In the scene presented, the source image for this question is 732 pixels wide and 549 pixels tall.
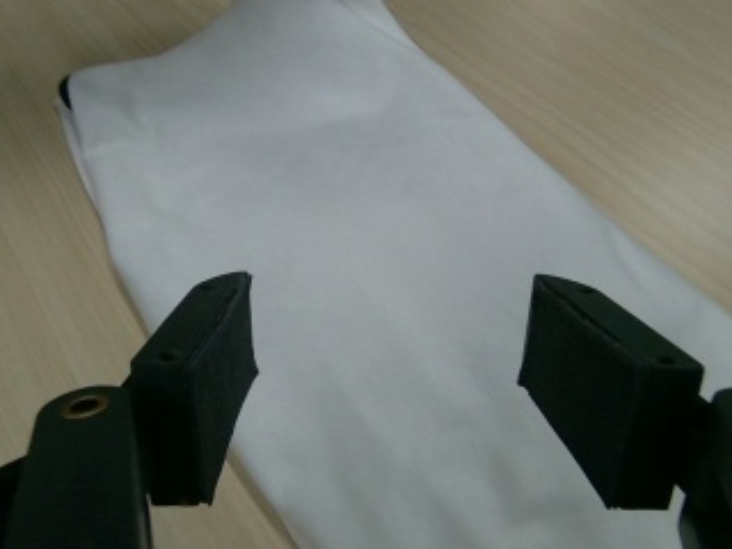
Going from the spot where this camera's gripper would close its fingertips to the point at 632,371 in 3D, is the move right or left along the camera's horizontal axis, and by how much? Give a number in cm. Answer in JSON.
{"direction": "right", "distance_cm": 3.4}

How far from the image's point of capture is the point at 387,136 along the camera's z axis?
26.2cm

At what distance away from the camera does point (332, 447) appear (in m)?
0.175

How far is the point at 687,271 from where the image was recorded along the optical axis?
8.99 inches

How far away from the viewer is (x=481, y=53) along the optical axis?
308 millimetres

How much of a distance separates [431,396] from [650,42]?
0.284 meters

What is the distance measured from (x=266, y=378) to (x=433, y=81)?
0.198 m

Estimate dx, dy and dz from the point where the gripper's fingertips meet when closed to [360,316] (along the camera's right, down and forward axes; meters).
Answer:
(-0.006, 0.011, 0.091)

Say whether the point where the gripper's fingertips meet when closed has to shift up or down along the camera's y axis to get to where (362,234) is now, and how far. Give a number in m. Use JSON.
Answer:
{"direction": "up", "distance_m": 0.025}

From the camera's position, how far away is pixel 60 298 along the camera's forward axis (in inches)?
7.96

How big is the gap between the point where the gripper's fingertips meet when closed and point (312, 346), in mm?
89

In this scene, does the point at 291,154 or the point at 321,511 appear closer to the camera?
the point at 321,511

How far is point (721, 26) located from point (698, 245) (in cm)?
19.7

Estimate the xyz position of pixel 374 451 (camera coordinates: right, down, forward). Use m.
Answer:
(0.003, 0.063, 0.176)

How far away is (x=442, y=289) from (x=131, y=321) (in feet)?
0.425

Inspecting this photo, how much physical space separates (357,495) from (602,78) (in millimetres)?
273

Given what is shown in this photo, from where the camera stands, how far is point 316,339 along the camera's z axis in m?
0.197

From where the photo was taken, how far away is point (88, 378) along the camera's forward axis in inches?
7.28

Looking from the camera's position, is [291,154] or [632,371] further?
[291,154]

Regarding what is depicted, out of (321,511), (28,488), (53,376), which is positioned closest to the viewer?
(28,488)

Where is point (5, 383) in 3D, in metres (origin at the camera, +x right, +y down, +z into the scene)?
(-0.137, 0.041, 0.182)

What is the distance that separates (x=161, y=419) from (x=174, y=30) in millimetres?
310

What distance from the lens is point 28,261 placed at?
0.211 metres

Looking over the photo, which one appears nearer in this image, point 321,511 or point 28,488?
point 28,488

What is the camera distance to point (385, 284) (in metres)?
0.213

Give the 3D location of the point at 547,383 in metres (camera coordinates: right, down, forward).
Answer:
(0.033, 0.020, 0.093)

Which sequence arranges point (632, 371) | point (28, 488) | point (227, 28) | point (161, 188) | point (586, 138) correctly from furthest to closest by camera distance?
point (227, 28) → point (586, 138) → point (161, 188) → point (632, 371) → point (28, 488)
